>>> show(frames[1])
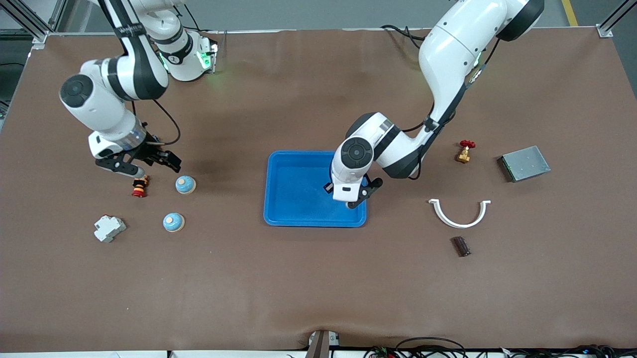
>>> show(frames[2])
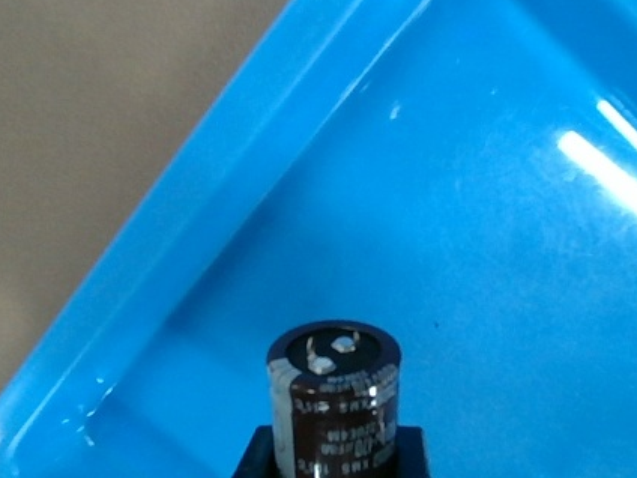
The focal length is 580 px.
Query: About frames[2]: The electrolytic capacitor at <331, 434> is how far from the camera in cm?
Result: The electrolytic capacitor at <331, 434> sits about 12.4 centimeters away.
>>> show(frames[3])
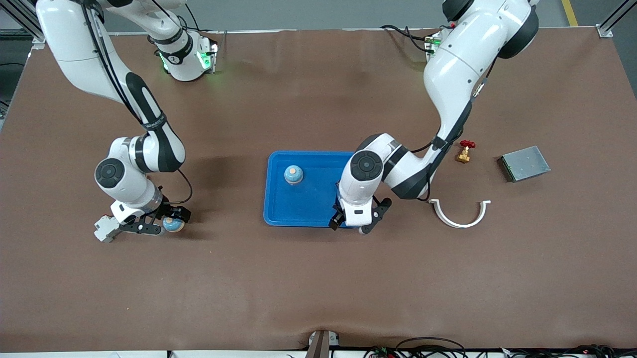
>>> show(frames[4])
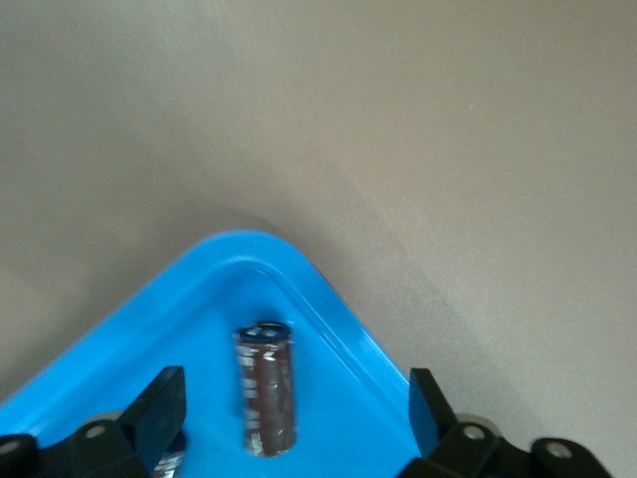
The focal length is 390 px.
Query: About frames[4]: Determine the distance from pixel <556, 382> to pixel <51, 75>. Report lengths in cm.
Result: About 31.7 centimeters, straight-line.
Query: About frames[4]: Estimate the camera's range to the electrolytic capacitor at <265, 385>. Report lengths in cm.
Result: Around 18.3 centimeters.
